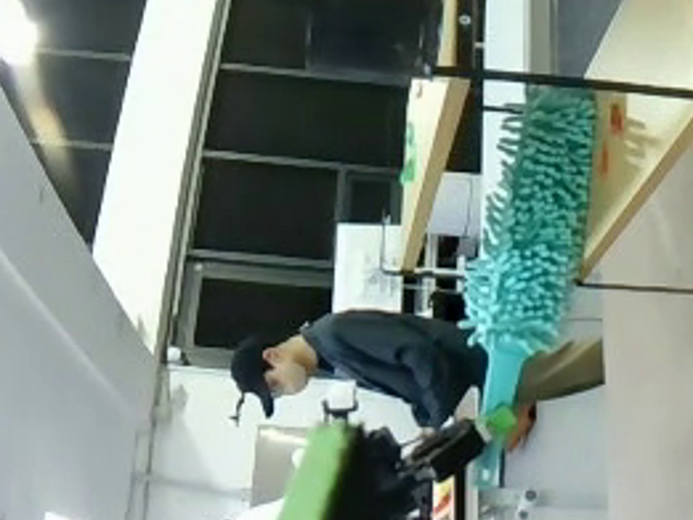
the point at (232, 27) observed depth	6.13 m
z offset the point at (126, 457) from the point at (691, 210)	4.40 m
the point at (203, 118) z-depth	6.04 m
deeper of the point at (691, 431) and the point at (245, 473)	the point at (245, 473)
